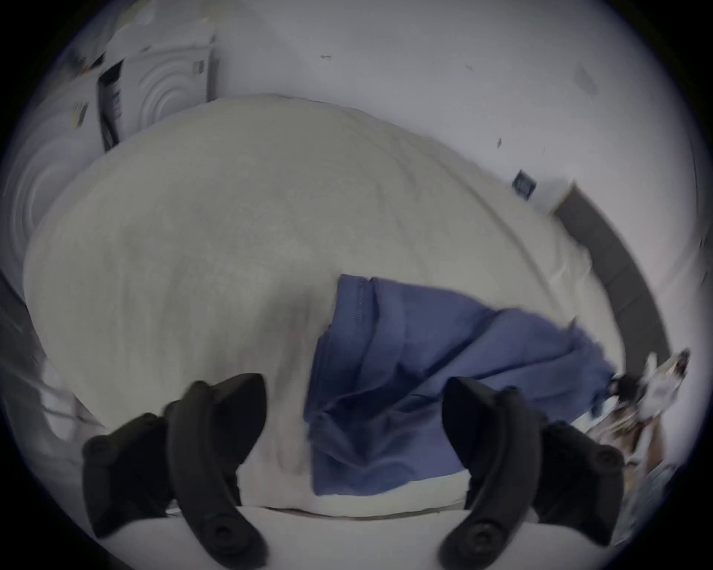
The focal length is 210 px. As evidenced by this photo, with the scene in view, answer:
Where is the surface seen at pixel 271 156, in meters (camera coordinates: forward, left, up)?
(0.269, 0.132, 0.200)

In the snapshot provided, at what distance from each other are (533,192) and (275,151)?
1457mm

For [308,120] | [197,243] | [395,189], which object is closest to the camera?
[197,243]

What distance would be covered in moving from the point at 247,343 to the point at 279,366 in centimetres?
2.8

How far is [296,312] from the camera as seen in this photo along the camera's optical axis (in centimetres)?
15.2

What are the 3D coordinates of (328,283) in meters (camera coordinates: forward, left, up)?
(0.174, 0.024, 0.002)

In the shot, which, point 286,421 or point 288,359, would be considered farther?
point 288,359

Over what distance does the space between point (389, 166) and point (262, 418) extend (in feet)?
1.324

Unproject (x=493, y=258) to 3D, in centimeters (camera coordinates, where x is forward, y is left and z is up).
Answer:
(28.6, -21.4, 4.3)

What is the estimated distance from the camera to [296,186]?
0.781 ft

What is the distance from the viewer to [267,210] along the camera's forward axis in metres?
0.202

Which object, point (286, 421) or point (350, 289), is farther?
point (350, 289)

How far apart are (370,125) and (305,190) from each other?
1.581 ft

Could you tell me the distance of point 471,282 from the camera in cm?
23.5

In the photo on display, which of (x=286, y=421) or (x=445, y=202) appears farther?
(x=445, y=202)

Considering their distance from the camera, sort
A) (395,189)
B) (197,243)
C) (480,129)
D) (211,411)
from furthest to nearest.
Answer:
(480,129) → (395,189) → (197,243) → (211,411)

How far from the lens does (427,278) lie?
0.700ft

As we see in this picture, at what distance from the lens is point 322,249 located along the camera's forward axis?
0.630ft

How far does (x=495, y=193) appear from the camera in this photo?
0.522 meters

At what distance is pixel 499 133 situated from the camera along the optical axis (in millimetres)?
747

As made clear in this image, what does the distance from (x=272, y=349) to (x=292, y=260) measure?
0.260 ft

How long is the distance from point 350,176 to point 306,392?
0.921ft

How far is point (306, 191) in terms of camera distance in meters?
0.236
